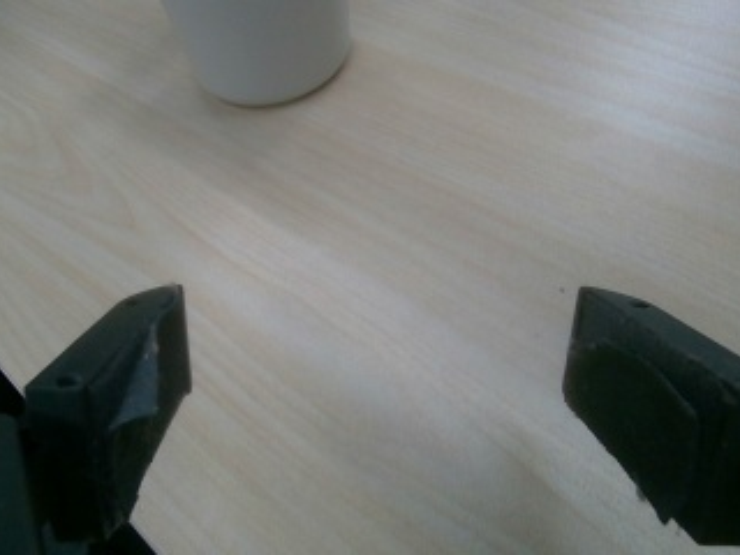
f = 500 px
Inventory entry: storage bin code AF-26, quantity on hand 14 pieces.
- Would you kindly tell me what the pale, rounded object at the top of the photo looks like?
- It looks like the lower part of a plain white or light grey cup or similar container.
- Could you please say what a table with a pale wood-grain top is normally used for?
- It is normally used as a surface to place things on or work at.
- What's the range from the camera to point column 227, row 68?
- About 0.187 m.
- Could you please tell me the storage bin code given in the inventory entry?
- The storage bin code is AF-26.
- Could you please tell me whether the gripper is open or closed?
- The gripper is open, with its two dark fingers spread well apart.
